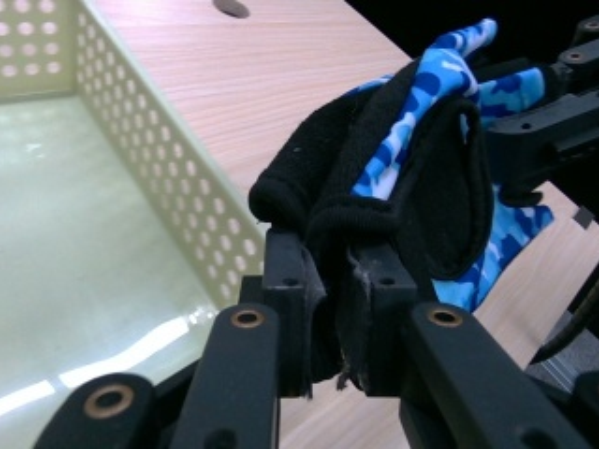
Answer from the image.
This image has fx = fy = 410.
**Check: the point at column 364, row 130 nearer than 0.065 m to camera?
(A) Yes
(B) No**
B

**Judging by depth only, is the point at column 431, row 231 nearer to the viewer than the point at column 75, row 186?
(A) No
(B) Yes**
B

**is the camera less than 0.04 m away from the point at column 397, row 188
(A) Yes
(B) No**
B

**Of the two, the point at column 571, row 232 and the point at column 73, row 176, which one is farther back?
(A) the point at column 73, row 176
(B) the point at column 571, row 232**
B

